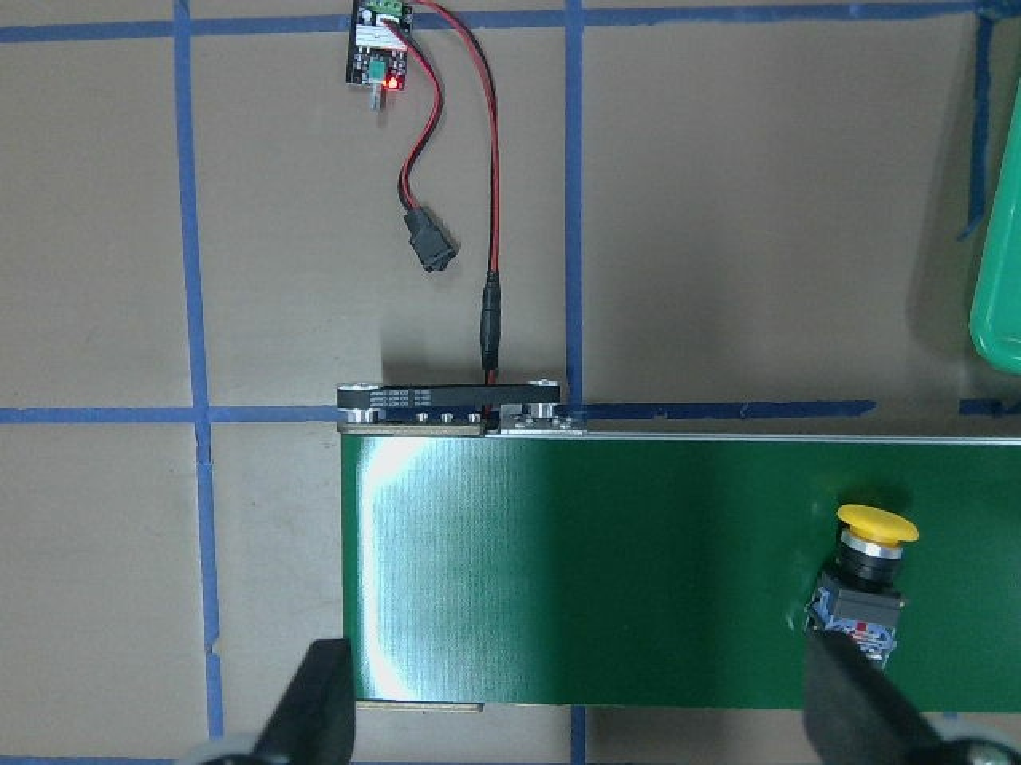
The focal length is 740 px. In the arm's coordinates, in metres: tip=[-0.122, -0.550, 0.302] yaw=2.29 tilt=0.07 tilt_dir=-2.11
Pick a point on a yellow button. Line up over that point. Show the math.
Yellow button: pixel (881, 526)
Going straight down, the gripper lands at: (551, 472)
Error right in the picture ≈ 0.165 m
Error up in the picture ≈ -0.027 m
Picture right, in the arm's axes = (cos(yaw), sin(yaw)) = (cos(2.29), sin(2.29)) = (-0.659, 0.752)
Picture up, in the arm's axes = (-sin(yaw), cos(yaw)) = (-0.752, -0.659)
Move = error right × picture right + error up × picture up = 0.165 × (-0.659, 0.752) + (-0.027) × (-0.752, -0.659) = (-0.088, 0.142) m
Goal = tip + move = (-0.122, -0.550) + (-0.088, 0.142) = (-0.210, -0.408) m
Distance to move = √((-0.088)² + 0.142²) = 0.167 m
Lined up before the move (within 0.02 m)? 0.167 ≥ 0.02, so no
